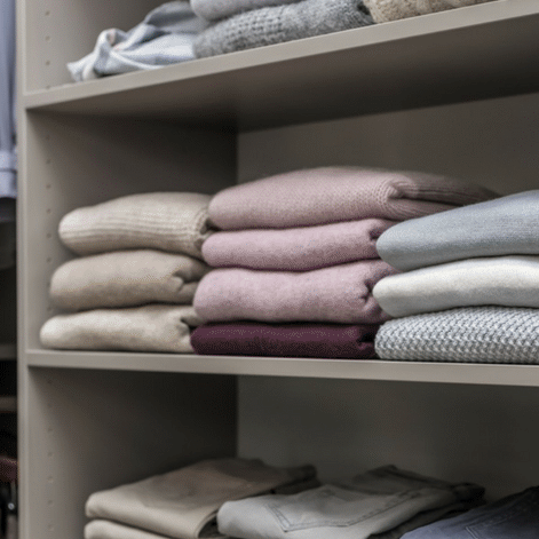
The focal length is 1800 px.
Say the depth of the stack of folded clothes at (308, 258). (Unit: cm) 242.5cm
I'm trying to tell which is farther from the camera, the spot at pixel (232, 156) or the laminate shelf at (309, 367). The spot at pixel (232, 156)
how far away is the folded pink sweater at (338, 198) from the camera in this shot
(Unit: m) 2.402m
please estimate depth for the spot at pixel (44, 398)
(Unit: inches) 110.3in
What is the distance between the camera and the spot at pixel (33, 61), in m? 2.764m
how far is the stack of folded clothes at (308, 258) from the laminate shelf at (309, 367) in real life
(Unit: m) 0.162m
